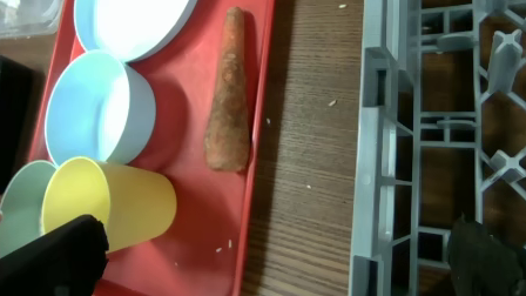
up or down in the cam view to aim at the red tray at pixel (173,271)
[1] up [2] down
[2]
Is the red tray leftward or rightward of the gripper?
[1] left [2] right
[1]
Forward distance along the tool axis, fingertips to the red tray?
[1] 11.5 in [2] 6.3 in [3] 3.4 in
[2]
